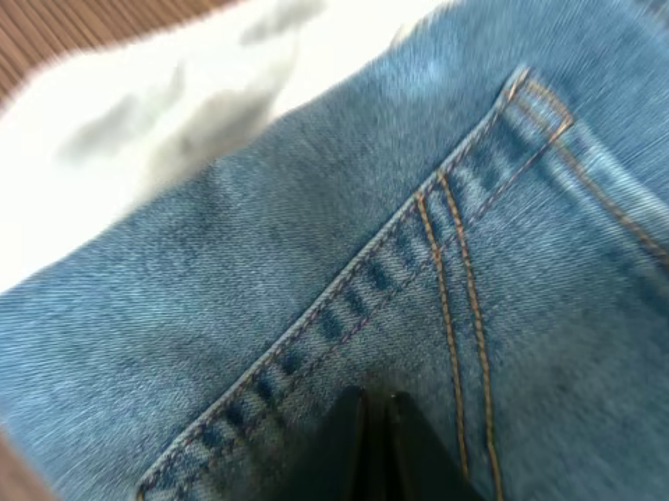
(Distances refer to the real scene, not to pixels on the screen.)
Question: I'm wondering how far the spot at pixel (659, 70) is from the spot at pixel (452, 170). No need to be exact.
Answer: 2 inches.

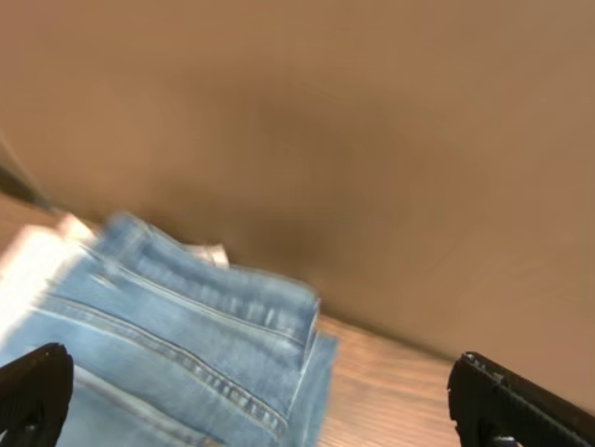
Question: I'm wondering how far the spot at pixel (197, 294) is from the spot at pixel (342, 363). No need to be exact.
Answer: 6 inches.

